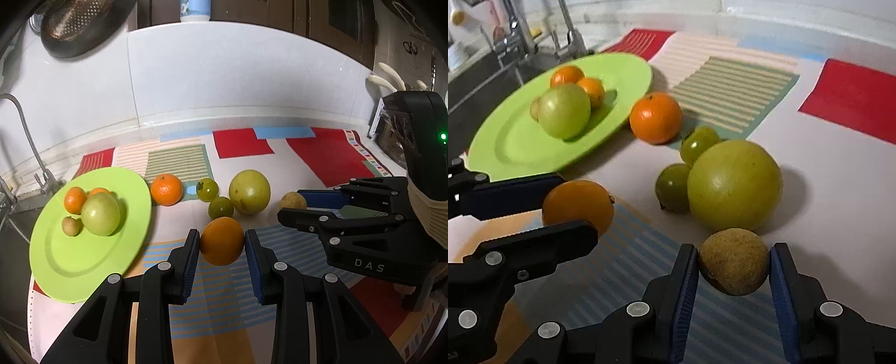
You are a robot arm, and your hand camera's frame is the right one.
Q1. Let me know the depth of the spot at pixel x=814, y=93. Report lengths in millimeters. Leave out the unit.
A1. 233

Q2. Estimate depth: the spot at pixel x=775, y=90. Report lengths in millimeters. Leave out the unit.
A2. 248

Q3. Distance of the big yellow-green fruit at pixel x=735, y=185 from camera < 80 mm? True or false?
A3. False.

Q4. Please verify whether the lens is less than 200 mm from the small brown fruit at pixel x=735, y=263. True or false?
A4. True.

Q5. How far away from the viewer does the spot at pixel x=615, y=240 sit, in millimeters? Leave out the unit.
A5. 185

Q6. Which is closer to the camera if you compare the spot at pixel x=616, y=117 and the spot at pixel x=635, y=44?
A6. spot at pixel x=616, y=117

